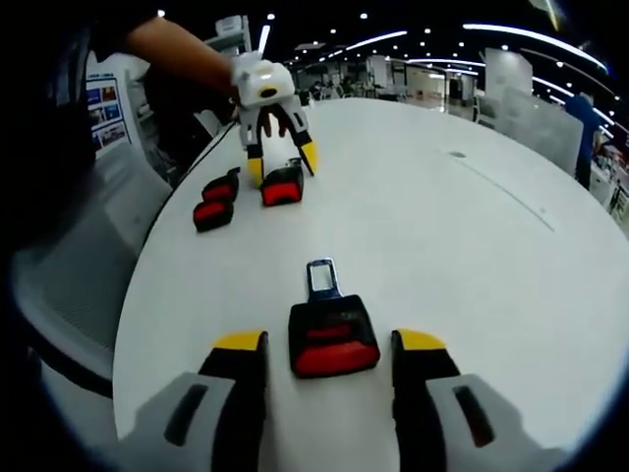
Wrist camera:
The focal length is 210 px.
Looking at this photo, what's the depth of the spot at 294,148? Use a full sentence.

In this image, the depth of the spot at 294,148 is roughly 44.1 cm.

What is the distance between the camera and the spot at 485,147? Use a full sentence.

The spot at 485,147 has a depth from the camera of 39.9 cm.

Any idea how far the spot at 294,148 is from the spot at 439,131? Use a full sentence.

Measured in 3D, the distance from the spot at 294,148 to the spot at 439,131 is 44.2 cm.

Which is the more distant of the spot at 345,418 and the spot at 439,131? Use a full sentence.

Measured from the camera, the farther of the spot at 345,418 and the spot at 439,131 is the spot at 439,131.

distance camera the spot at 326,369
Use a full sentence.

The camera is separated from the spot at 326,369 by 9.4 cm.

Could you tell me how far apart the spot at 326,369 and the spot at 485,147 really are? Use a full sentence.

distance from the spot at 326,369 to the spot at 485,147 is roughly 63.9 cm

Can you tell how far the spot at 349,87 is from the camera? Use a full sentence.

From where the picture was taken, the spot at 349,87 is about 425.8 cm away.

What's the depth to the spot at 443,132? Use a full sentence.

In camera coordinates, the spot at 443,132 has a depth of 48.4 cm.

